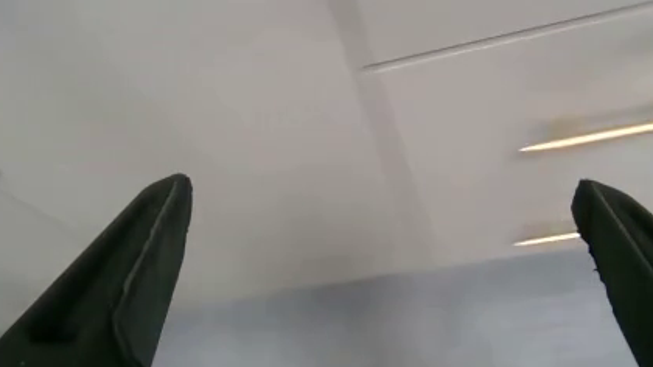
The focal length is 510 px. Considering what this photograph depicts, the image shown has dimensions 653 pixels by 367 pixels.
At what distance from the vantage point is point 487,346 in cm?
75.0

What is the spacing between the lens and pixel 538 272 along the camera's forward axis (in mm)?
771

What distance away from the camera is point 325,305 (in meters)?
0.867

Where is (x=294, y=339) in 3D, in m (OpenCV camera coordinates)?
(-0.054, 0.267, 0.858)

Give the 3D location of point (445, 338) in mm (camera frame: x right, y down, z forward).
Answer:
(186, 242, 775)

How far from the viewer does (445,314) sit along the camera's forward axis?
79.1cm

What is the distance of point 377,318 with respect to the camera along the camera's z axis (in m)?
0.825

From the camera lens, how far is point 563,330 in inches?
28.55

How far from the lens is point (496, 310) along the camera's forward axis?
2.519ft

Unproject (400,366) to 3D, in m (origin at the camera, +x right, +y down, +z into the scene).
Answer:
(0.116, 0.287, 0.779)

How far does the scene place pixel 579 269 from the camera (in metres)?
0.753

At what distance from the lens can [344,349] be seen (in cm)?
82.2
